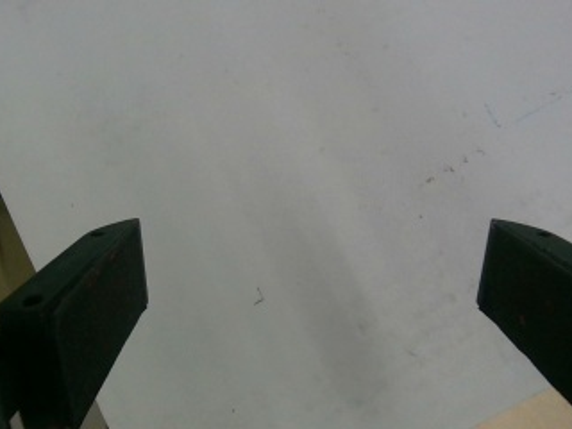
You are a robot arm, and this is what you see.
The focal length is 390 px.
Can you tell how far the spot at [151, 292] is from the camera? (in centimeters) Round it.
It's 20 centimeters away.
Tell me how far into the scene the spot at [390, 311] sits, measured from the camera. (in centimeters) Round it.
Its depth is about 20 centimeters.
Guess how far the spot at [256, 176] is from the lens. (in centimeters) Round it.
21 centimeters from the camera.
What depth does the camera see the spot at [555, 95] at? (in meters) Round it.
About 0.20 meters.
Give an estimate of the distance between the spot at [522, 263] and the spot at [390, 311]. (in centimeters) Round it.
Just about 12 centimeters.
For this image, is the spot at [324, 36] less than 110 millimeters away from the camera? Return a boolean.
False
